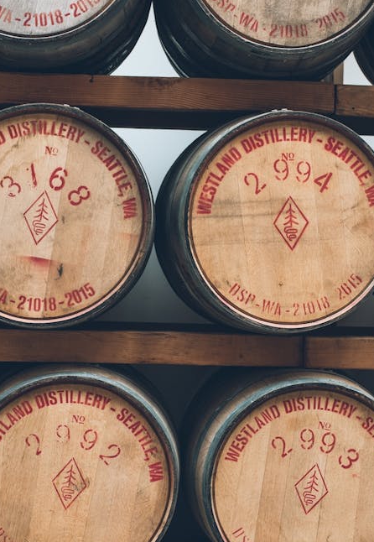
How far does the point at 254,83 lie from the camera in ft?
7.46

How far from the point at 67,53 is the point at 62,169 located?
39 cm

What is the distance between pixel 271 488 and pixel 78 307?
2.77 feet

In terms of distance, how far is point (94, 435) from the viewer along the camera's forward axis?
6.60ft

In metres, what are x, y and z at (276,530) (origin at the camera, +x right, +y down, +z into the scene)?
(0.29, 0.84, 2.04)

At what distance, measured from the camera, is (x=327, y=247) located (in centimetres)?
208

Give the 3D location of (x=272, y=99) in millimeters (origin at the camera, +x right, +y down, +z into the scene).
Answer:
(284, -572, 2278)

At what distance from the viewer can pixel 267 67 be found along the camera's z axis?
2.21 meters

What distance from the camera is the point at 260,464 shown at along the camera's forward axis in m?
2.05

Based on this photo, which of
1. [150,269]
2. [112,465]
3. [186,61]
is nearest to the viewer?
[112,465]

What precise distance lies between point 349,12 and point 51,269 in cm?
122

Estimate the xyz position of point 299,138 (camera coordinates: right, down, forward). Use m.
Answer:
(0.35, -0.41, 2.10)

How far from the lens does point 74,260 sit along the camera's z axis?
2019mm

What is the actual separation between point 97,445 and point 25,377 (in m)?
0.33

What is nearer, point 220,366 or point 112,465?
point 112,465

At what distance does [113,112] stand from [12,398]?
3.56 ft

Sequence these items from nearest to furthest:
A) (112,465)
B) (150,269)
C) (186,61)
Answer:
(112,465) → (186,61) → (150,269)

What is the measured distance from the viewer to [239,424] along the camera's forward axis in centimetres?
205

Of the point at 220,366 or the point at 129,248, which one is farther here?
the point at 220,366

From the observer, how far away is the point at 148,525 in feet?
6.63

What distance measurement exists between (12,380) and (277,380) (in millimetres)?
882

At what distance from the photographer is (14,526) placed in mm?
1978
